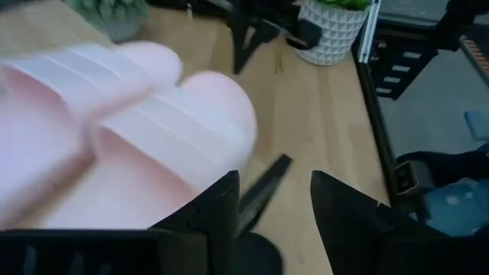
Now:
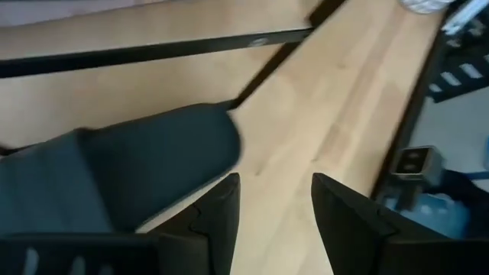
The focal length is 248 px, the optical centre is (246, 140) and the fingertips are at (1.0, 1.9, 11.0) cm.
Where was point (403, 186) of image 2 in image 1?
[412, 200]
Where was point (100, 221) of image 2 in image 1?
out of view
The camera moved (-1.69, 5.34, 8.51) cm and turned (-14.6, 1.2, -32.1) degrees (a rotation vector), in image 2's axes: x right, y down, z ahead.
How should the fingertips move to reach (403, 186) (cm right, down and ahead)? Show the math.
Match in image 1: (412, 200)
Lens distortion: small
Without the rotation = (412, 200) rotated by (14.6, -1.2, 32.1) degrees = (358, 209)
Parallax in x = 358 − 403 = -45 px
Pixels from centre = 358 − 246 = 112 px
Depth = (focal length × move right − pixels from centre × move ahead) / parallax = (248 × (-1.69) − 112 × 8.51) / (-45) = (-419.12 − 953.12) / (-45) = -1372.24 / (-45) = 30.5 cm
Right of the camera ≈ 19.6 cm
Down from the camera ≈ 5.8 cm
From the fingertips = (right, down, depth) − fingertips = (19.6, 5.8, 30.5) − (1.0, 1.9, 11.0) = (18.6, 3.9, 19.5) cm
Would closing now pinch that exact spot? no
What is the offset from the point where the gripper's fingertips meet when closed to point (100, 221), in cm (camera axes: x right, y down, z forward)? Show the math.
Match in image 1: out of view, so can't triangulate
Estimated depth ≈ 16.1 cm
Right of the camera = (x − centre x) × depth / focal length = (100 − 246) × 16.1 / 248 = -9.5 cm
Down from the camera = (y − centre y) × depth / focal length = (221 − 140) × 16.1 / 248 = 5.3 cm
From the fingertips = (right, down, depth) − fingertips = (-9.5, 5.3, 16.1) − (1.0, 1.9, 11.0) = (-10.5, 3.4, 5.1) cm
Would closing now pinch that exact spot? no
